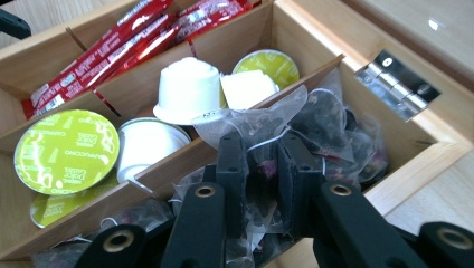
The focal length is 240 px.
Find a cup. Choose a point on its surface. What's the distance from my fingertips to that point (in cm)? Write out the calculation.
Where the fingertips would meet: at (255, 148), depth ≈ 11.2 cm
Cup: at (190, 92), depth ≈ 14.9 cm
Forward = object depth − fingertip depth = 14.9 − 11.2 = 3.7 cm
Right of the fingertips ≈ -3.7 cm
Down from the fingertips ≈ -3.2 cm
Straight-line distance = √(forward² + right² + down²) = √(3.7² + (-3.7)² + (-3.2)²) = 6.1 cm
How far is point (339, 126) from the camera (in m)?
0.139
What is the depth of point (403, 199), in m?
0.108
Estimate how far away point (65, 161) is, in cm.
13.6
